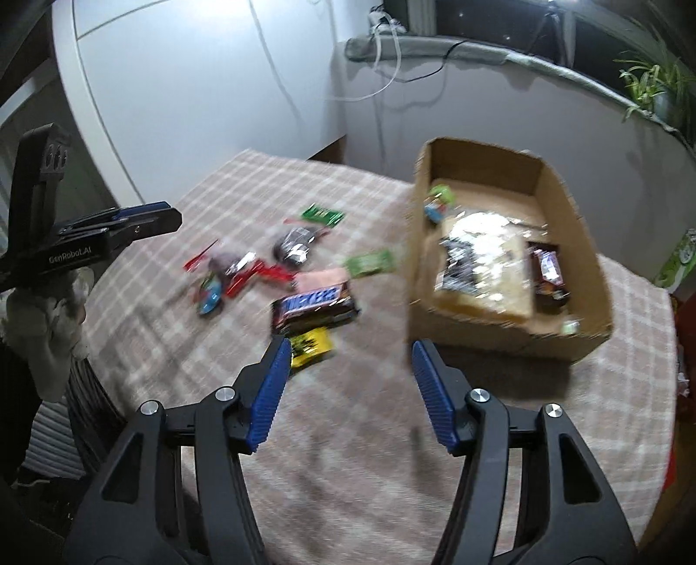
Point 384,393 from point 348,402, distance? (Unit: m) 0.026 meters
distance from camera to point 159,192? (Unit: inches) 14.9 inches
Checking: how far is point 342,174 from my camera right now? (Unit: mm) 366 millimeters
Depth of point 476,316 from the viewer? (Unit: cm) 17.0 centimeters
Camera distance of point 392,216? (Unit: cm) 29.8 centimeters
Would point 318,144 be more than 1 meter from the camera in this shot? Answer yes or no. no
